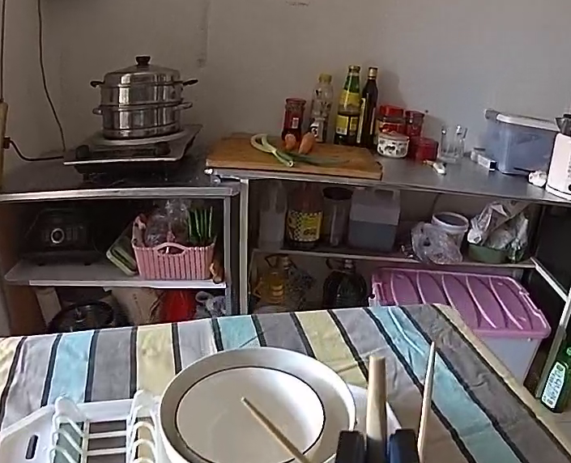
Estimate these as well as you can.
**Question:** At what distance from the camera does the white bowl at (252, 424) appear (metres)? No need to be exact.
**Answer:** Approx. 0.4 m.

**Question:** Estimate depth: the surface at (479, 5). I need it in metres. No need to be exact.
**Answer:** Approx. 1.5 m.

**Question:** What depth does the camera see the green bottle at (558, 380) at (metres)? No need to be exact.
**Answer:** Approx. 1.4 m.

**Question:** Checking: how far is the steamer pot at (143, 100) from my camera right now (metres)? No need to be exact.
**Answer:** Approx. 1.3 m.

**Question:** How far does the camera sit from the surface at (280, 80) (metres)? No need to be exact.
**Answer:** Approx. 1.6 m.

